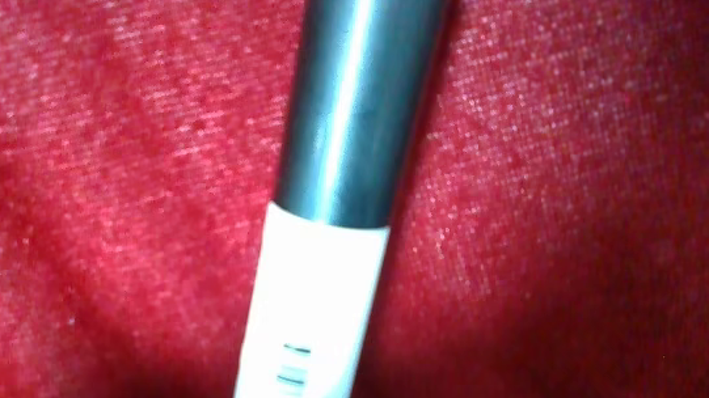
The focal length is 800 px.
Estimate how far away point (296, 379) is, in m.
0.094
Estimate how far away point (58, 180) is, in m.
0.100
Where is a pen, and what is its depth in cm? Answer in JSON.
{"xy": [370, 38], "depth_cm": 8.0}
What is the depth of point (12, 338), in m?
0.106
